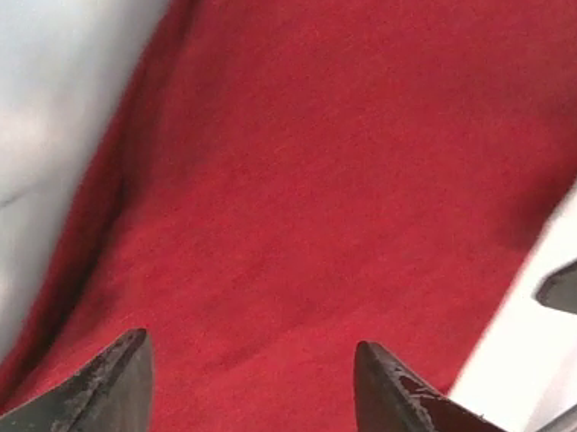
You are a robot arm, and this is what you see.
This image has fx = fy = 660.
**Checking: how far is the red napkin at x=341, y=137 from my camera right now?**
20.0 cm

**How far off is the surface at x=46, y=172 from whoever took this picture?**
14.3 cm

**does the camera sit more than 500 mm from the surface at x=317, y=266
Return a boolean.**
False

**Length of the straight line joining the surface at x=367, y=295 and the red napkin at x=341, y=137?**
7.6 cm

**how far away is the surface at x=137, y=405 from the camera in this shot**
12.5 cm

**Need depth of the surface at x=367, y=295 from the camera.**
25.1 cm

